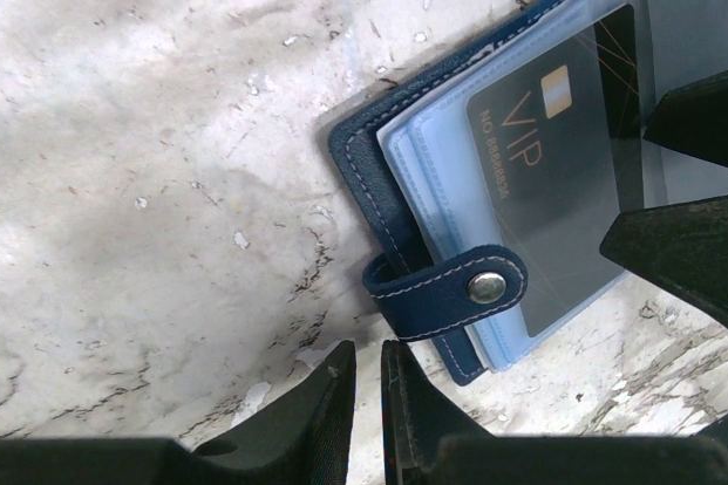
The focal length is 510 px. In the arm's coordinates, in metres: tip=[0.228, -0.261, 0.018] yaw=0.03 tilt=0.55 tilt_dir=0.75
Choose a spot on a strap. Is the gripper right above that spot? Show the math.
Strap: at (428, 301)
Where the gripper would land: (359, 336)
Error right in the image ≈ 0.009 m
Error up in the image ≈ 0.024 m
Image right, in the arm's axes = (cos(yaw), sin(yaw)) = (cos(0.03), sin(0.03)) = (1.000, 0.030)
Image up, in the arm's axes = (-sin(yaw), cos(yaw)) = (-0.030, 1.000)
Move = error right × image right + error up × image up = 0.009 × (1.000, 0.030) + 0.024 × (-0.030, 1.000) = (0.008, 0.024) m
New position = tip + move = (0.228, -0.261) + (0.008, 0.024) = (0.236, -0.237) m
Distance to move = √(0.008² + 0.024²) = 0.025 m
Lined up (within 0.02 m)? 0.025 ≥ 0.02, so no
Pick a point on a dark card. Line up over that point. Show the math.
Dark card: at (549, 114)
Where the gripper would land: (359, 336)
Error right in the image ≈ 0.049 m
Error up in the image ≈ 0.065 m
Image right, in the arm's axes = (cos(yaw), sin(yaw)) = (cos(0.03), sin(0.03)) = (1.000, 0.030)
Image up, in the arm's axes = (-sin(yaw), cos(yaw)) = (-0.030, 1.000)
Move = error right × image right + error up × image up = 0.049 × (1.000, 0.030) + 0.065 × (-0.030, 1.000) = (0.047, 0.066) m
New position = tip + move = (0.228, -0.261) + (0.047, 0.066) = (0.275, -0.195) m
Distance to move = √(0.047² + 0.066²) = 0.081 m
Lined up already (within 0.02 m)? 0.081 ≥ 0.02, so no
